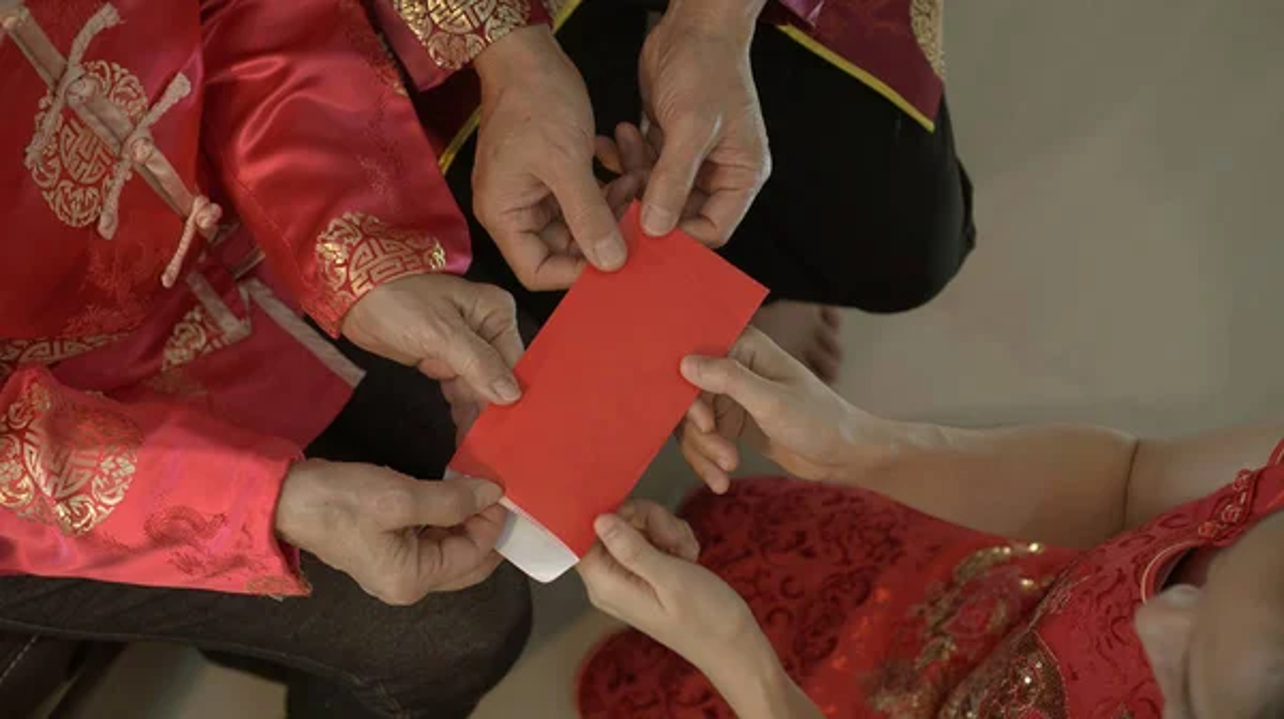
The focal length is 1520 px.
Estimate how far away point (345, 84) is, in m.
0.817
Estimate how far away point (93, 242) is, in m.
0.750
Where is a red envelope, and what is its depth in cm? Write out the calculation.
Location: (606, 384)
Endpoints: (508, 555), (709, 251)
Apparent span = √((709 - 508)² + (555 - 251)²) = 364 px
True span ≈ 18.0 cm
Distance from the camera = focal length × true span / apparent span = 1520 × 18.0 / 364 = 75.2 cm
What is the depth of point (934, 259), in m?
1.041
